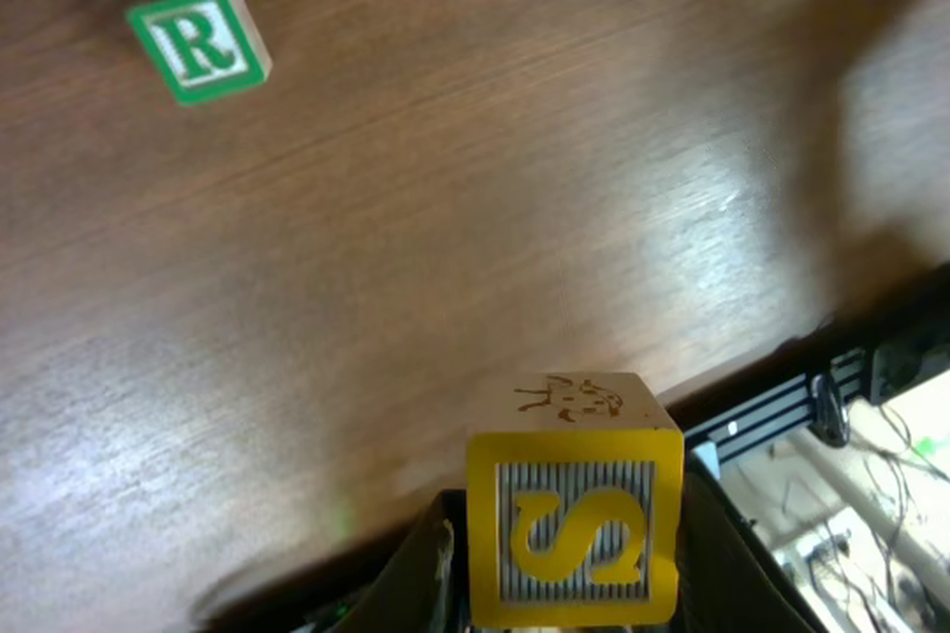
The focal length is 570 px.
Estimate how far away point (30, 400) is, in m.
0.254
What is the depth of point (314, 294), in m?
0.272
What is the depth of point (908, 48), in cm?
30.8
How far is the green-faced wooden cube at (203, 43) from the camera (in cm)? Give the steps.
Real span ~ 3.3 cm
Opposite edges: (153, 60), (254, 27)
Span in the image = sqrt((254 - 153)**2 + (60 - 27)**2) = 106 px
Depth = focal length * real span / span in the image = 570 * 3.3 / 106 = 17.7 cm
